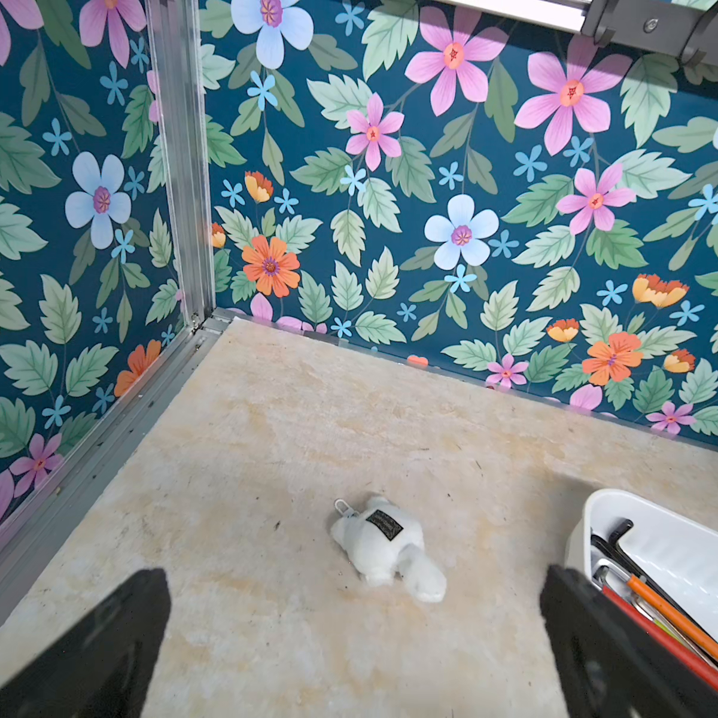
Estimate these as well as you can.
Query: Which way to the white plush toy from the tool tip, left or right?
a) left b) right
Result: b
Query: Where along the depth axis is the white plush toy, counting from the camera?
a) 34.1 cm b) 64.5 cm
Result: a
